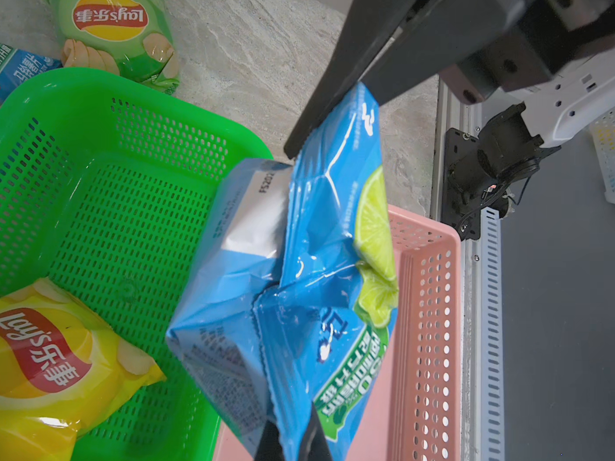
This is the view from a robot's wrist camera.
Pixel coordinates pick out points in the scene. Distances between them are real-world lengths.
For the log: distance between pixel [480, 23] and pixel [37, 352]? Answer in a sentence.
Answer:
A string stretched from pixel [480, 23] to pixel [37, 352] would measure 32.8 cm.
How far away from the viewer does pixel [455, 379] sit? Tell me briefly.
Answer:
Pixel [455, 379] appears at a camera distance of 33.5 cm.
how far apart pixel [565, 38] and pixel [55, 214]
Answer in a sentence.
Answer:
The direct distance between pixel [565, 38] and pixel [55, 214] works out to 43.6 cm.
